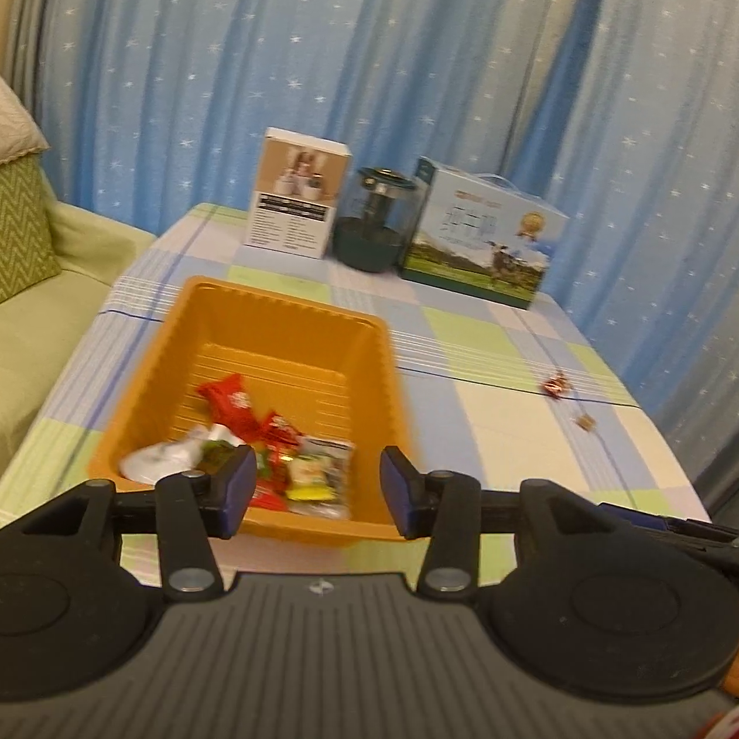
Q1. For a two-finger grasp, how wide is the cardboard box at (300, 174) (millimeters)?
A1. About 133 millimeters

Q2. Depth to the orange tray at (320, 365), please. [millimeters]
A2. About 475 millimeters

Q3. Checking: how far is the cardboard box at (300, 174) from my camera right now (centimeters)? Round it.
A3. About 64 centimeters

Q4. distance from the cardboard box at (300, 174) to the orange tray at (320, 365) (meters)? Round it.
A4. About 0.33 meters

